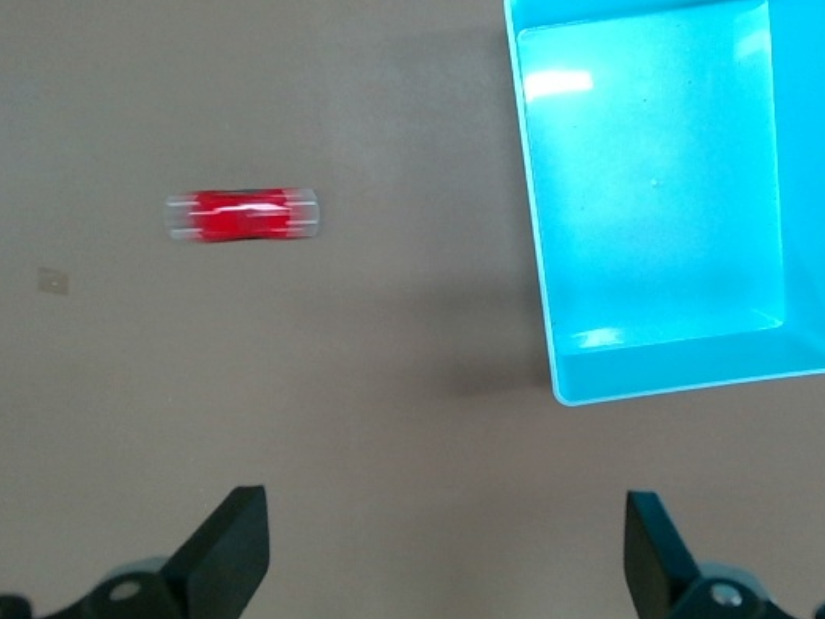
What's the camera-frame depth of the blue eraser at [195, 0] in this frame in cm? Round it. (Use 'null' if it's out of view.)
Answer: null
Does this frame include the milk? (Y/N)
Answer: N
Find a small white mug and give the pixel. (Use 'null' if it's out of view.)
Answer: null
